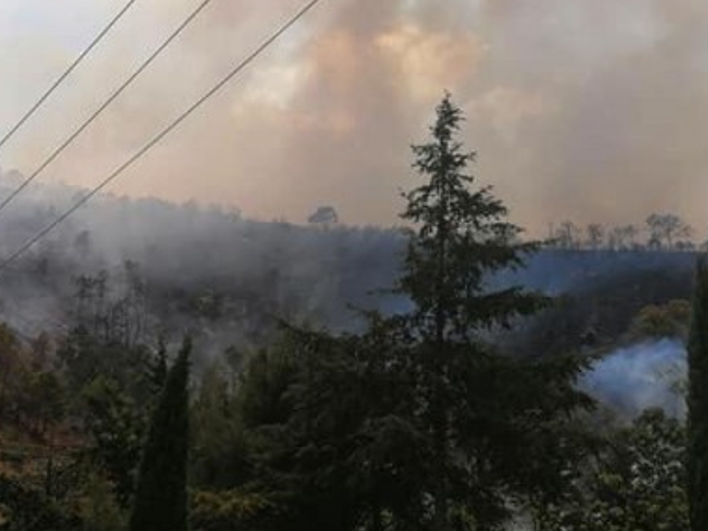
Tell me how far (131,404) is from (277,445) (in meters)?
19.0

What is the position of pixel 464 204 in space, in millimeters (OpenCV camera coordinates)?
(2855, -1542, 28230)

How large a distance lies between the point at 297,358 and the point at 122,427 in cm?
1371

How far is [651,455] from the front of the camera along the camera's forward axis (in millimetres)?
50258

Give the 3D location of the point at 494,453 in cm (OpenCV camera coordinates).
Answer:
(342, 459, 2626)

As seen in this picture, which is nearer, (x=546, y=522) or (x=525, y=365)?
(x=525, y=365)

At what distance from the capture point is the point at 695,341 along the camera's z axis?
1630cm

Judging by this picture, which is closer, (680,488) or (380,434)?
(380,434)

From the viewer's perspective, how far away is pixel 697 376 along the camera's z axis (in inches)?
630

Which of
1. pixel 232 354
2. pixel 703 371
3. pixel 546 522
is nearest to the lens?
pixel 703 371

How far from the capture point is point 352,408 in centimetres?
2672

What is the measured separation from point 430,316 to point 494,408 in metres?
3.02

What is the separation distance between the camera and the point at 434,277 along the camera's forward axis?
2775 centimetres

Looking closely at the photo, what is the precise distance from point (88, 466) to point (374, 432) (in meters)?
18.5

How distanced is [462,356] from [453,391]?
35.4 inches

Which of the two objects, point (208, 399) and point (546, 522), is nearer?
point (546, 522)

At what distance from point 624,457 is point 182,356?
3468cm

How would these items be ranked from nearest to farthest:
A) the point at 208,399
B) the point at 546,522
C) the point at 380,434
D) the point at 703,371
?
1. the point at 703,371
2. the point at 380,434
3. the point at 546,522
4. the point at 208,399

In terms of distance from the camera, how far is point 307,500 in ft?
93.7

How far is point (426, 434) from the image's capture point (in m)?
25.2

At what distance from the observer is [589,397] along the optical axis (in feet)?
88.5

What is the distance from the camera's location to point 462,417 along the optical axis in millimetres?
26378

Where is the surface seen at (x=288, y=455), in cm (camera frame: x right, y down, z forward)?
(-177, 517, 2940)
